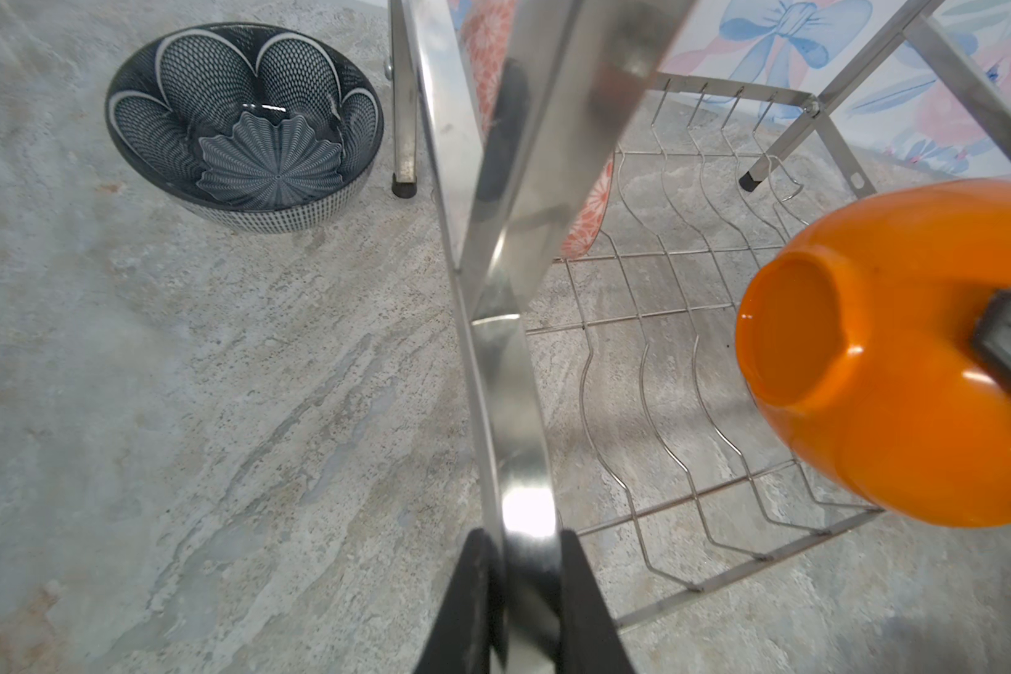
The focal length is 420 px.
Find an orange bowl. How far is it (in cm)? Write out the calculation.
Pixel: (878, 394)
Endpoints: (891, 509), (960, 181)
Size in the image = √((960 − 891)² + (509 − 181)²) = 335 px
Physical size ≈ 10.3 cm
Depth = focal length × physical size ÷ size in the image = 420 × 10.3 ÷ 335 = 12.9 cm
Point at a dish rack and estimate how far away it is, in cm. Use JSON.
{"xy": [627, 459], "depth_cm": 24.3}
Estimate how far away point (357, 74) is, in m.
0.227
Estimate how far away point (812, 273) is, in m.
0.141
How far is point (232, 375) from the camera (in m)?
0.203
